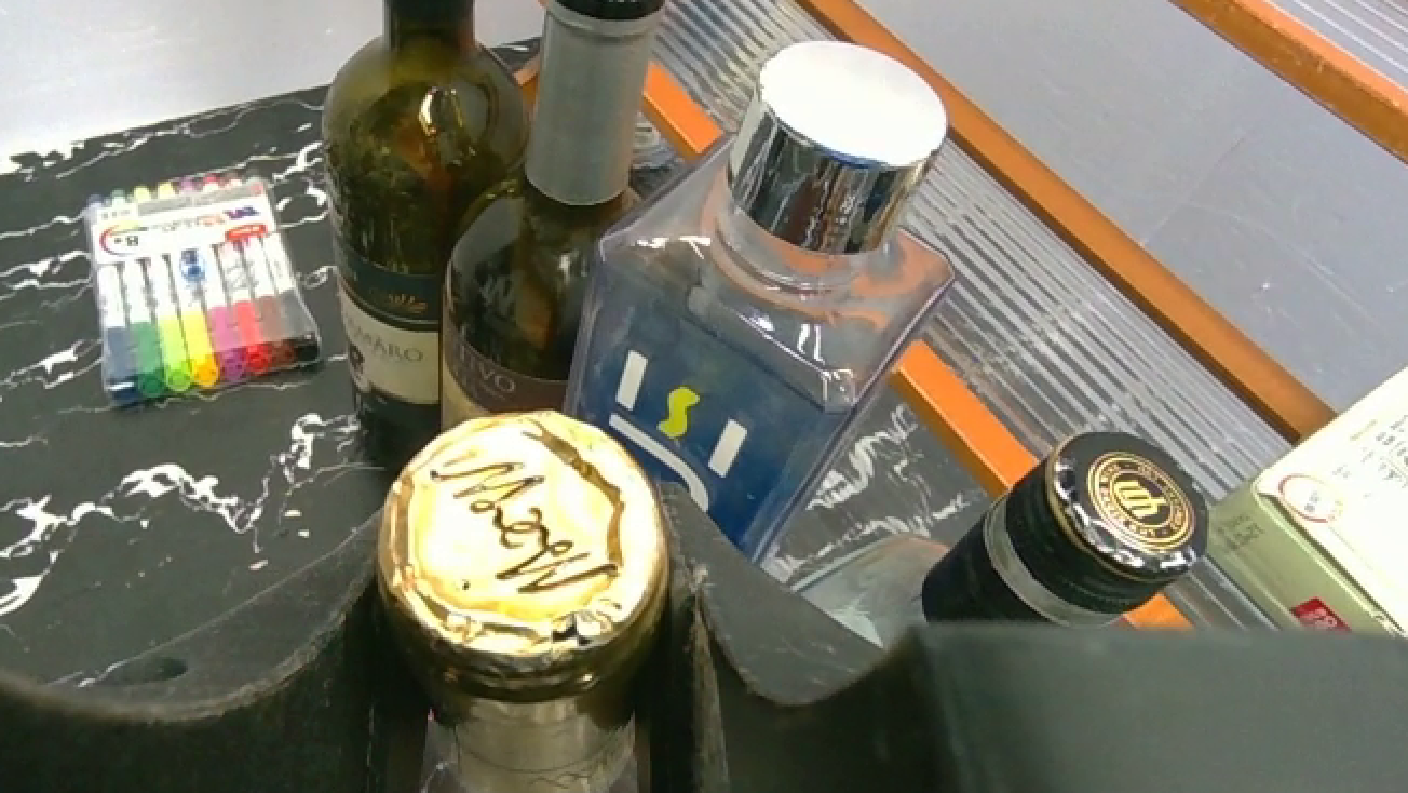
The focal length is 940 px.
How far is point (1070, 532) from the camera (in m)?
0.155
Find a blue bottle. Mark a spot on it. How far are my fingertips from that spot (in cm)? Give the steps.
Where the fingertips would meet: pixel (543, 501), depth ≈ 14.9 cm
Blue bottle: pixel (765, 292), depth ≈ 17.3 cm
Forward = object depth − fingertip depth = 17.3 − 14.9 = 2.4 cm
Right of the fingertips ≈ 4.0 cm
Down from the fingertips ≈ -3.6 cm
Distance = √(forward² + right² + down²) = √(2.4² + 4.0² + (-3.6)²) = 5.9 cm
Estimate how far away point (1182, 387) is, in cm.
35.3
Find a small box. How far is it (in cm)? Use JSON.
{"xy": [1357, 541], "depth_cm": 27.0}
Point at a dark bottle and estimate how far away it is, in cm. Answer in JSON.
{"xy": [536, 223], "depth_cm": 26.6}
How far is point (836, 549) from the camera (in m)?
0.460
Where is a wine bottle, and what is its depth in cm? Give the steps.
Location: (525, 536)
Edge pixels: (404, 654), (646, 654)
Apparent size = 646 − 404 = 242 px
Actual size ≈ 2.5 cm
Depth = focal length × actual size ÷ apparent size = 940 × 2.5 ÷ 242 = 9.7 cm
